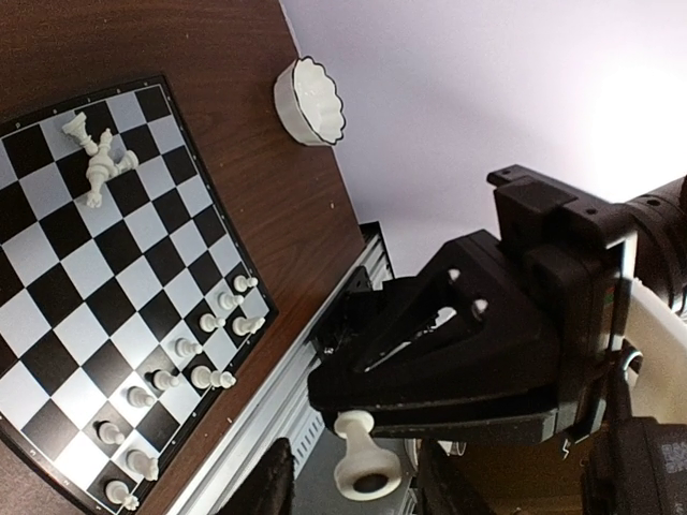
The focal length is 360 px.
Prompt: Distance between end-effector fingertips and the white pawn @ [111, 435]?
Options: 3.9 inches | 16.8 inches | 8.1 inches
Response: 8.1 inches

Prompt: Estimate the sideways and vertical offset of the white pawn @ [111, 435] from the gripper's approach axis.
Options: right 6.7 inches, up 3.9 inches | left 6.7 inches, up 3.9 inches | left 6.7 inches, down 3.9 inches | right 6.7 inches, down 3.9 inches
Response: left 6.7 inches, down 3.9 inches

